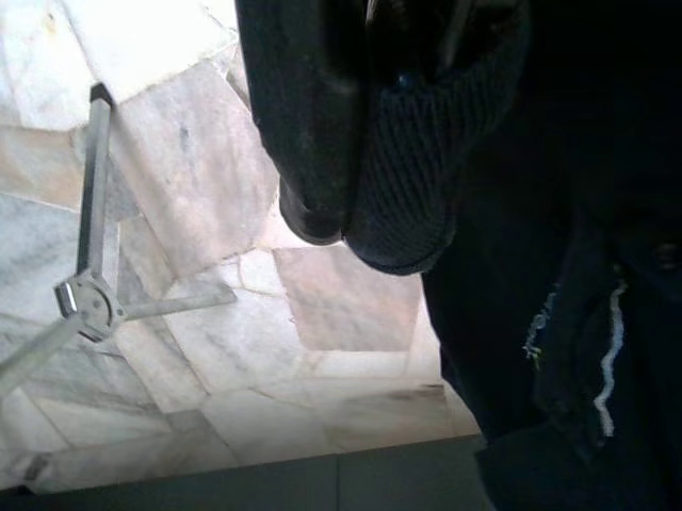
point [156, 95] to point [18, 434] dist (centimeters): 97.5
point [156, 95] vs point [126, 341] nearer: point [156, 95]
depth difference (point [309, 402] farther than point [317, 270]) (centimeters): 17.3
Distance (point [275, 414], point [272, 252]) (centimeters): 44.1
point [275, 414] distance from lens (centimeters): 101.9
